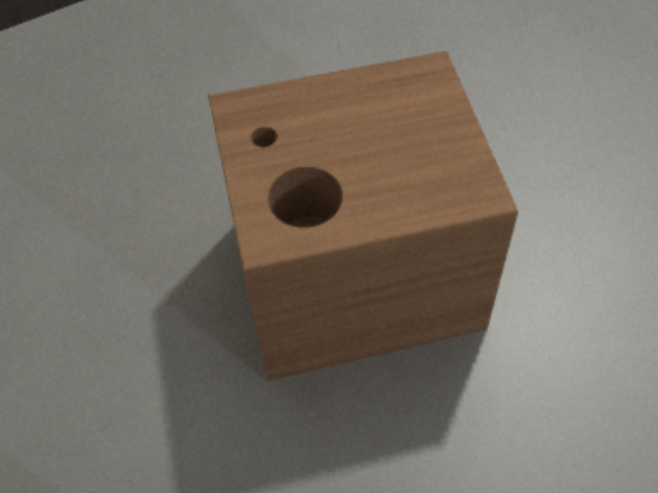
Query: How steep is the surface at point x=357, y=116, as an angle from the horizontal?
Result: 0°.
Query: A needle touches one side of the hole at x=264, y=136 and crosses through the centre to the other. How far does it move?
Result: 9 mm.
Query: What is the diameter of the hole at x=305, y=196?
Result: 23 mm.
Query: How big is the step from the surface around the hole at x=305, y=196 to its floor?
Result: 28 mm.
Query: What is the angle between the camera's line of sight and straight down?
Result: 32°.
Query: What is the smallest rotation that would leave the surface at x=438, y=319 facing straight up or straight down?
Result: 90°.
